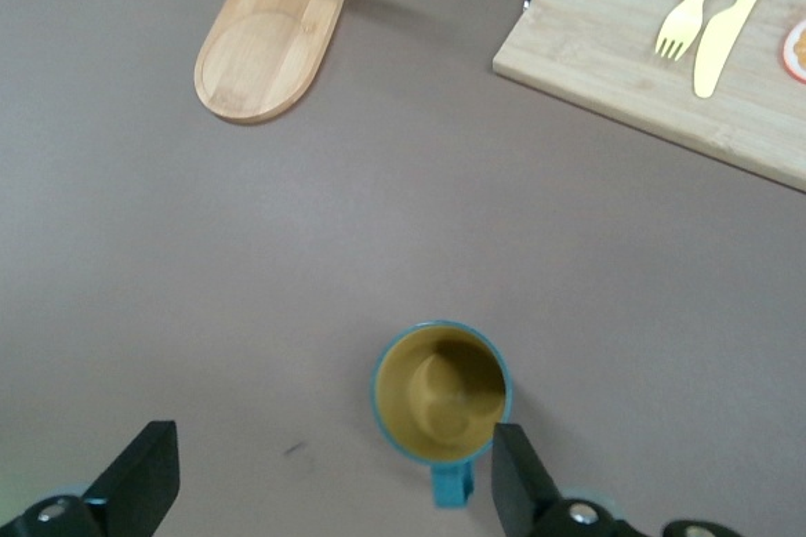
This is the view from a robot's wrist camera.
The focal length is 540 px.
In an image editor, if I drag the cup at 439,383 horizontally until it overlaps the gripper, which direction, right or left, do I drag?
left
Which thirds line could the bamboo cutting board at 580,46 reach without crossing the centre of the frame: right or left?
right
